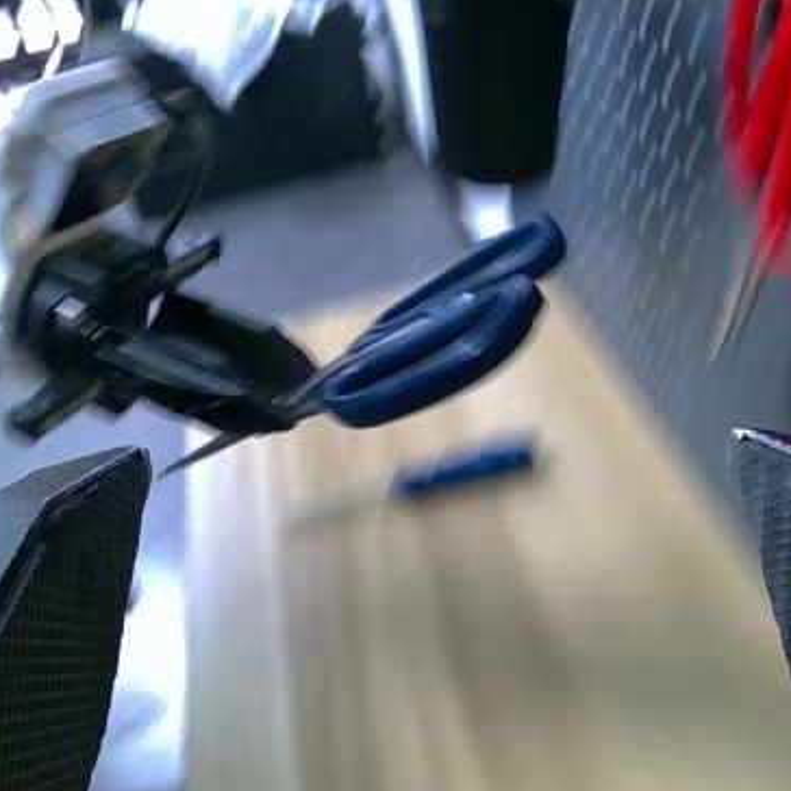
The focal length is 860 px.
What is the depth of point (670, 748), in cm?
35.0
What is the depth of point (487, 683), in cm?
39.0
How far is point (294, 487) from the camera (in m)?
0.519
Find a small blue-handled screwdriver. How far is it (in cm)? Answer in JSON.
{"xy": [509, 455], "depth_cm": 49.9}
